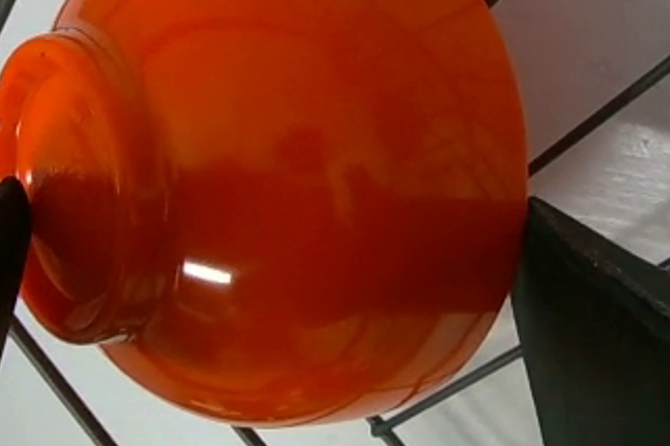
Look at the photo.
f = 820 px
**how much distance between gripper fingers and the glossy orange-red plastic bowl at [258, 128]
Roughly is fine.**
0.03 m

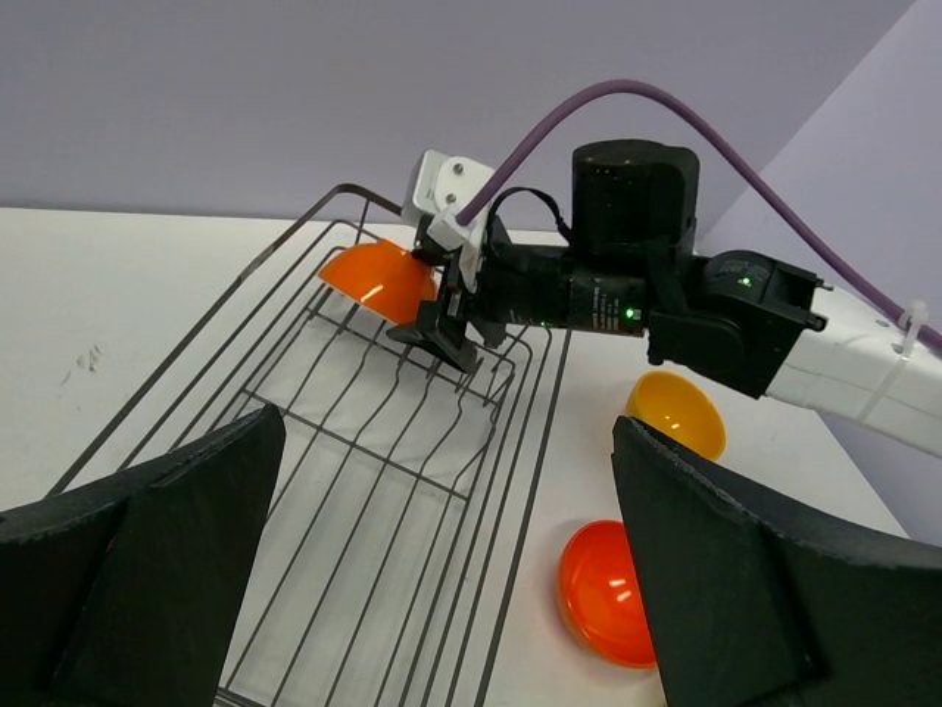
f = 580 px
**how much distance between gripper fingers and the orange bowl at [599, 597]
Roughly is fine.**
0.39 m

